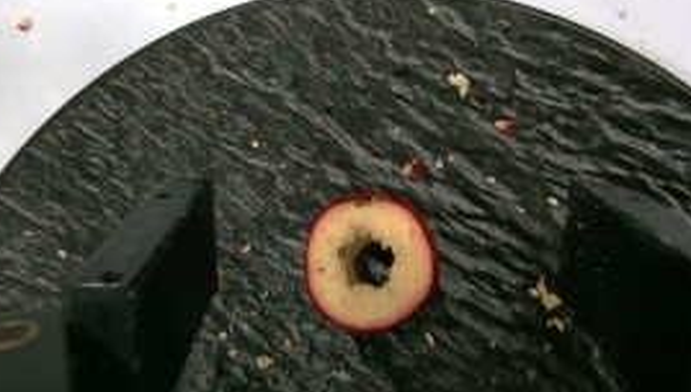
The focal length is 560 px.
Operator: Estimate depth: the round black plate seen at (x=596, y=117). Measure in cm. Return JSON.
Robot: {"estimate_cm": 12.1}
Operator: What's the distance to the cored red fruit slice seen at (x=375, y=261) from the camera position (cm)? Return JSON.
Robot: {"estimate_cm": 11.9}
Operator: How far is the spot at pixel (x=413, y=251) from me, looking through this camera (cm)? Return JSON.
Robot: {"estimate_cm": 11.4}
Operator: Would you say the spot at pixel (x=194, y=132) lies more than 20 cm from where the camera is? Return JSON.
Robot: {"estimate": false}
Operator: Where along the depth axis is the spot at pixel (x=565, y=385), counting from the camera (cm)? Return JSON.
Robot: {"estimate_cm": 12.1}
